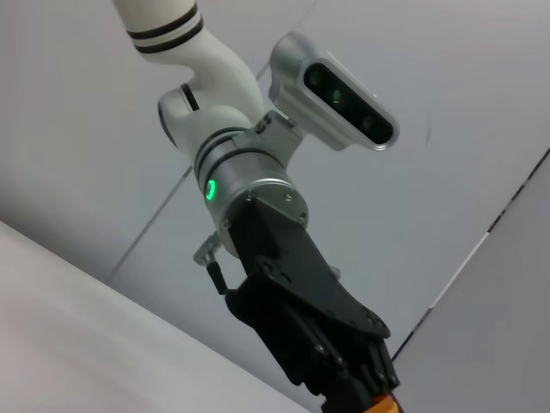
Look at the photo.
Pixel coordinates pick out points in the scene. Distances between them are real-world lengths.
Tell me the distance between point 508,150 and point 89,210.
614 mm
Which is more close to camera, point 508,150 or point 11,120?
Point 11,120
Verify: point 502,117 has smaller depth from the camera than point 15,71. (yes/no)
No
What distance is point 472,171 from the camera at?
796 mm
